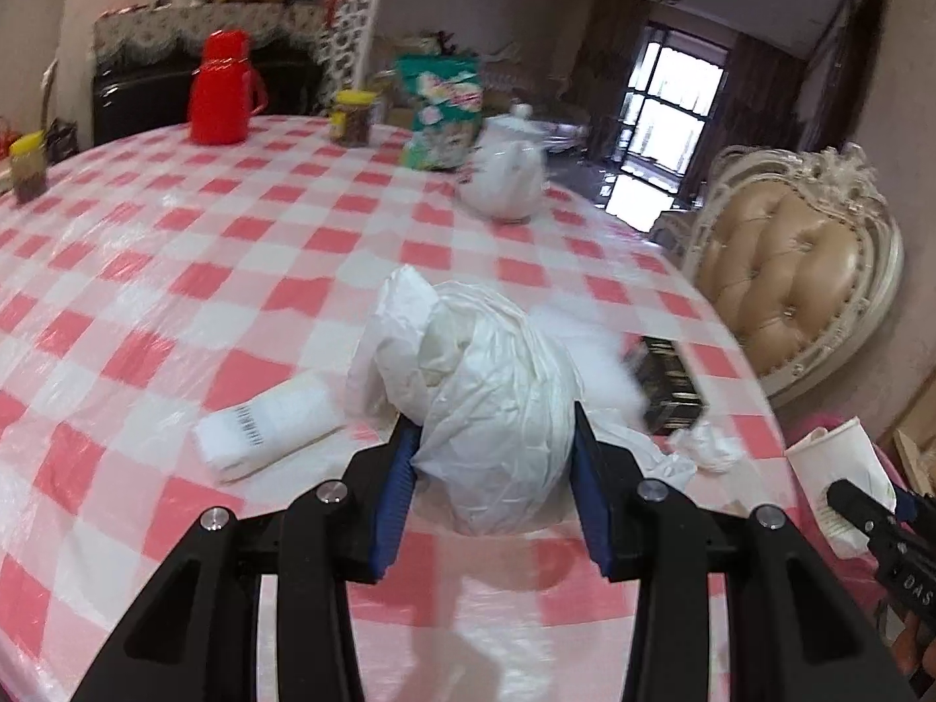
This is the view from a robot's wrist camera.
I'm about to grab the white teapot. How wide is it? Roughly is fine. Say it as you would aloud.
Four inches
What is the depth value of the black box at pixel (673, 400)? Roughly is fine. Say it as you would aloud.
Eleven inches
